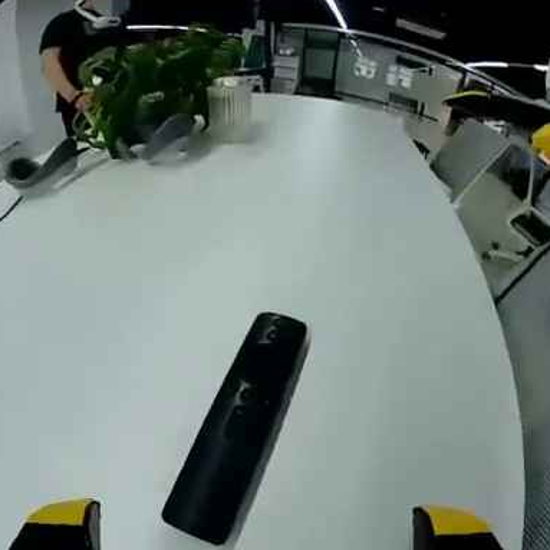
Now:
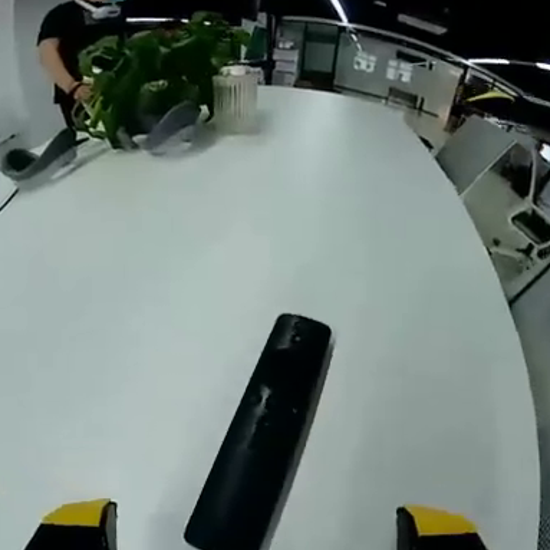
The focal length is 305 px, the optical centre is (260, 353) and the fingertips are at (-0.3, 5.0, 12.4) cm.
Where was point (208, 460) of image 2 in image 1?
[187, 447]
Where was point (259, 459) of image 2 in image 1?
[233, 446]
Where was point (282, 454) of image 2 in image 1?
[255, 442]
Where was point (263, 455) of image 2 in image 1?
[236, 443]
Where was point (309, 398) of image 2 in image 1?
[283, 390]
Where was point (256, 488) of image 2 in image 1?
[231, 475]
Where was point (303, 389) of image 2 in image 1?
[278, 382]
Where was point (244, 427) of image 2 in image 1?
[220, 417]
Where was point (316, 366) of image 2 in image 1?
[291, 361]
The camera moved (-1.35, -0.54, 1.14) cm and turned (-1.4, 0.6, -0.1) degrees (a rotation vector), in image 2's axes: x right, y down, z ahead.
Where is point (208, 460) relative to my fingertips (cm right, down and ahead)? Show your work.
Match in image 1: (187, 447)
Lens distortion: too large to triangulate
Depth ≈ 17.3 cm
Right of the camera ≈ -3.1 cm
Down from the camera ≈ 6.4 cm
From the fingertips = (right, down, depth) - fingertips = (-3.1, 6.4, 17.3) - (-0.3, 5.0, 12.4) = (-2.8, 1.4, 4.9) cm
Between the fingers? no
